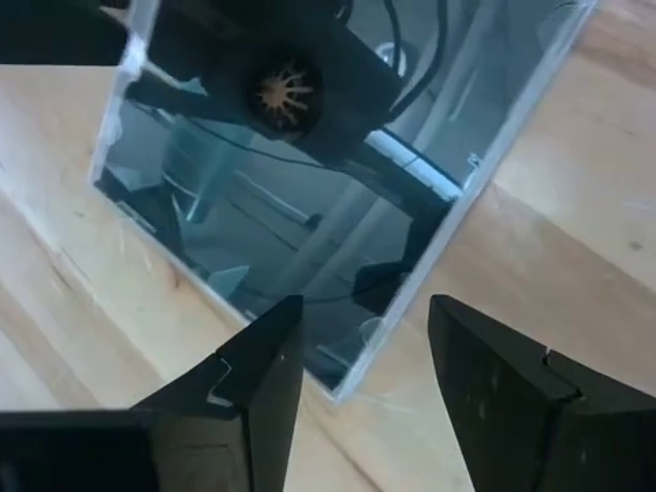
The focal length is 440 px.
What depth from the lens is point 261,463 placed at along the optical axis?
68 millimetres

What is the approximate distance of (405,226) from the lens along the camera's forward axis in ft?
0.389

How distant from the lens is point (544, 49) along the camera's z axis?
0.096 m

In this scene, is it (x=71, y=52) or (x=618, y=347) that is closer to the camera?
(x=618, y=347)

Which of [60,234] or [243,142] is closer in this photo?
[243,142]

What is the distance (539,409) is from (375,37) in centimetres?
9.5

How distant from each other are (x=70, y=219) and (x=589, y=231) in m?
0.196

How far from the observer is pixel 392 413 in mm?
129

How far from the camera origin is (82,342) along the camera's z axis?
0.204 metres

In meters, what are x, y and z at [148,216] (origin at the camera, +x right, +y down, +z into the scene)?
(-0.068, -0.011, 0.169)

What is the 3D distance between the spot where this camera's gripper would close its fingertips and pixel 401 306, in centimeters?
1.6

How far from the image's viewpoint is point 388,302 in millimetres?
124

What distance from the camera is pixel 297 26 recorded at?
0.411ft

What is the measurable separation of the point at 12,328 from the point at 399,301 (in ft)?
0.717

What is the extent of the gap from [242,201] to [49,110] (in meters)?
0.111

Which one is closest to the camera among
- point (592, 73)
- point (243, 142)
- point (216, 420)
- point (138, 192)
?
point (216, 420)

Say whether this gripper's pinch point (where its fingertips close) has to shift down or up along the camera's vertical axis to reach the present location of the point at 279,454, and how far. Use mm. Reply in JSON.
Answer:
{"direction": "down", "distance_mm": 20}

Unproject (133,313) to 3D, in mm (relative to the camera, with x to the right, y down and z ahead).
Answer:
(-79, 28, 182)

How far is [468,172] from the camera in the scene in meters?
0.108

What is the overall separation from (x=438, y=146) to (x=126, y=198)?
4.85 inches

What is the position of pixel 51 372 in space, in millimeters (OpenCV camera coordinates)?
(-138, 63, 222)

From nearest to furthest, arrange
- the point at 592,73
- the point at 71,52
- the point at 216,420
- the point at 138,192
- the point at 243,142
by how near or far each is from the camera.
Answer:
1. the point at 216,420
2. the point at 592,73
3. the point at 71,52
4. the point at 243,142
5. the point at 138,192

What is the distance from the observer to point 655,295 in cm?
9.3

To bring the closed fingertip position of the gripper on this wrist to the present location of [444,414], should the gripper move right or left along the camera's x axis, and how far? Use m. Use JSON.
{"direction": "right", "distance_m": 0.020}

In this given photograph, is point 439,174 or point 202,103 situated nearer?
point 439,174

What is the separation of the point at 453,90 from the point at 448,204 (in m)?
0.028

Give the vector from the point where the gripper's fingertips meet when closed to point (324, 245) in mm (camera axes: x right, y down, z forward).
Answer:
(-13, -18, 23)
